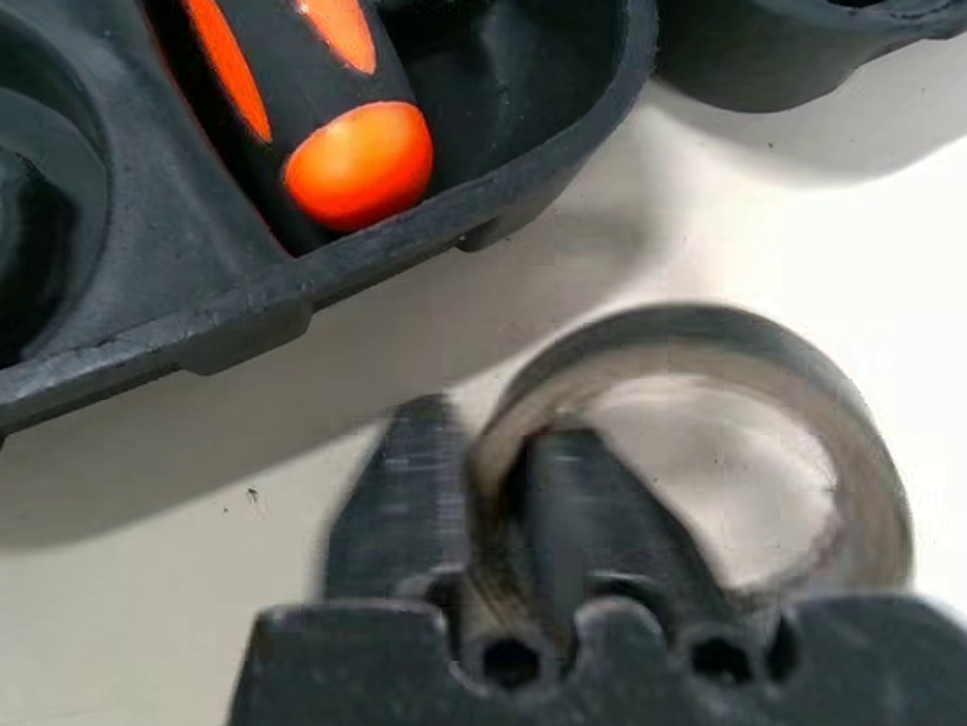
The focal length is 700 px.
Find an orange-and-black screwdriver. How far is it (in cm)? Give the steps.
Pixel: (303, 59)
Edge pixels: (236, 119), (397, 55)
Apparent size = √((397 − 236)² + (119 − 55)²) = 173 px
Actual size ≈ 2.5 cm
Distance = focal length × actual size / apparent size = 700 × 2.5 / 173 = 10.1 cm
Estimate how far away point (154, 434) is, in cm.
10.6
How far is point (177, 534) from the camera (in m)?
0.10
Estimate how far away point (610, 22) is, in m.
0.10
